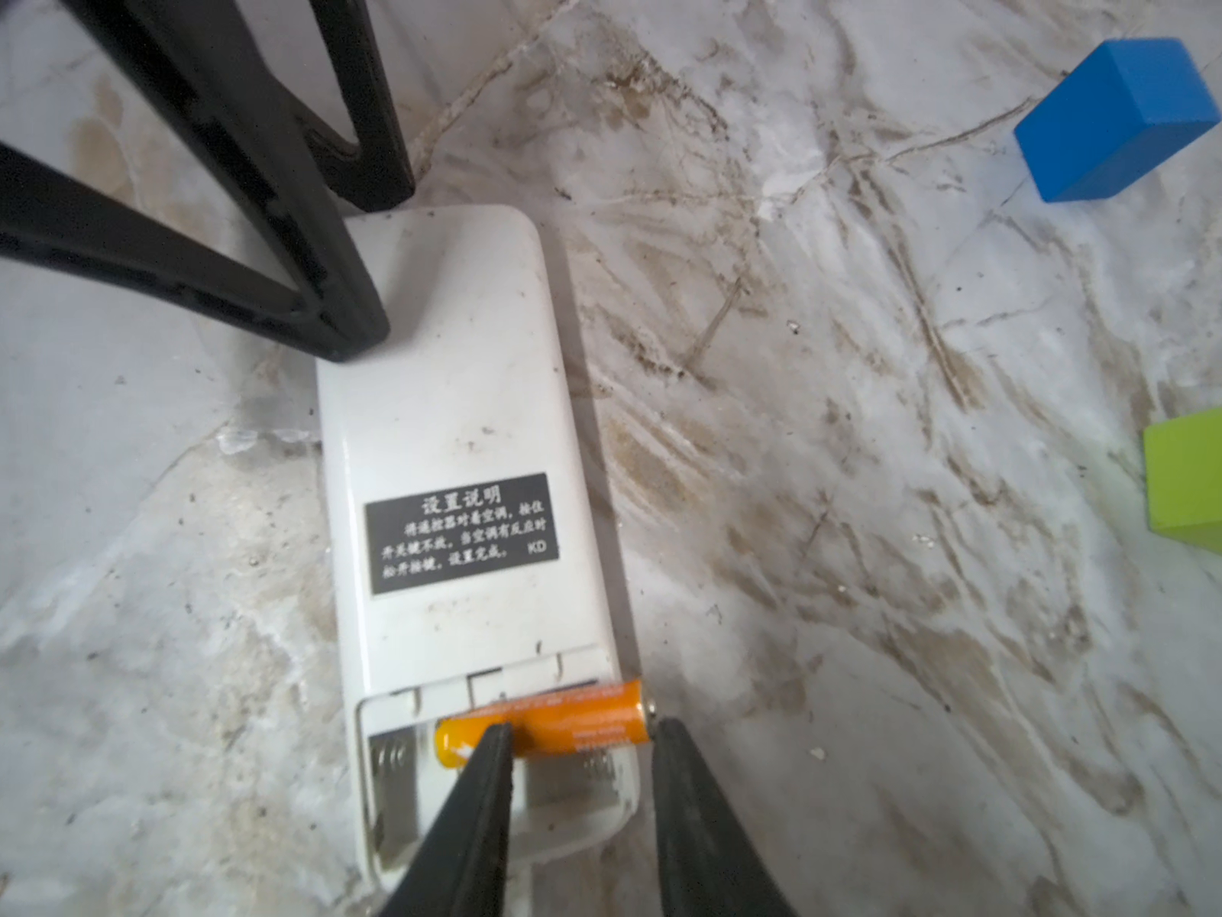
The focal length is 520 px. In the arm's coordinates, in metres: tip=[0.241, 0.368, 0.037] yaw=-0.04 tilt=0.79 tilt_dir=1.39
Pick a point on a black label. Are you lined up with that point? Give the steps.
Black label: at (460, 532)
Going straight down, the gripper lands at: (578, 748)
Gap right in the image ≈ -0.024 m
Gap up in the image ≈ 0.037 m
Image right, in the arm's axes = (cos(yaw), sin(yaw)) = (cos(-0.04), sin(-0.04)) = (0.999, -0.040)
Image up, in the arm's axes = (-sin(yaw), cos(yaw)) = (0.040, 0.999)
Move = gap right * image right + gap up * image up = -0.024 * (0.999, -0.040) + 0.037 * (0.040, 0.999) = (-0.022, 0.038) m
New position = tip + move = (0.241, 0.368) + (-0.022, 0.038) = (0.219, 0.406) m
Length of the move = sqrt((-0.022)^2 + 0.038^2) = 0.044 m
Lined up (within 0.02 m)? 0.044 >= 0.02, so no
